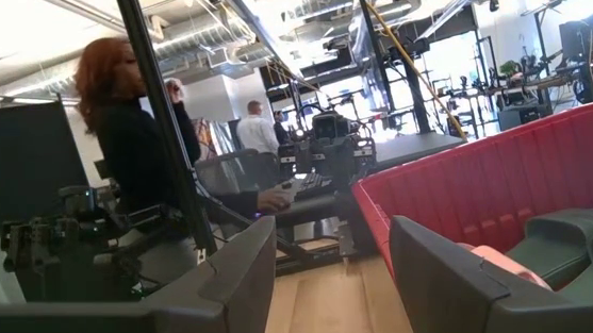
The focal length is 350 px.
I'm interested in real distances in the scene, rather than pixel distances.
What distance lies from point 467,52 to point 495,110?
3.393 feet

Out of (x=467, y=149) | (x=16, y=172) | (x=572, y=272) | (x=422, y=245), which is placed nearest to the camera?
(x=422, y=245)

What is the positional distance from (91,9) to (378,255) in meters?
4.112

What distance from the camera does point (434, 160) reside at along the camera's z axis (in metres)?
0.577

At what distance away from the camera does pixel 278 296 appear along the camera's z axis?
0.714 metres

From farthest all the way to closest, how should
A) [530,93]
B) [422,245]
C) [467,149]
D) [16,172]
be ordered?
1. [530,93]
2. [16,172]
3. [467,149]
4. [422,245]

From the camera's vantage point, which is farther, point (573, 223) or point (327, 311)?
point (327, 311)

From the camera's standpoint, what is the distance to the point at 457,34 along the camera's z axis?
207.87 inches

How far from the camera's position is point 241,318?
0.066m

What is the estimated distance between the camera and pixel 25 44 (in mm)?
3727

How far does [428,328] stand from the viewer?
0.081 meters

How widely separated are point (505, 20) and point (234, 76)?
4049 millimetres

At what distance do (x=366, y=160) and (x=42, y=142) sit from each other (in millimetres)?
2009

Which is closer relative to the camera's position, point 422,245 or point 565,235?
point 422,245

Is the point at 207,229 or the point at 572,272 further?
the point at 207,229

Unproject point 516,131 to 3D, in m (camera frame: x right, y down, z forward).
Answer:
(0.368, -0.059, 0.563)

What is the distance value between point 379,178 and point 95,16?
4208 millimetres

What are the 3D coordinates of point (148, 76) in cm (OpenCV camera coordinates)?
(-33.2, -20.3, 78.3)

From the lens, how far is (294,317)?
618mm

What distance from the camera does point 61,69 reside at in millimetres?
4146

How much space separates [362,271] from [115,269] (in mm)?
605

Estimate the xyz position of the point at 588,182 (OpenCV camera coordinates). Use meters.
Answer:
(0.489, 0.027, 0.560)

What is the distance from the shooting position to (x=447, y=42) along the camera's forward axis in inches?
208.48
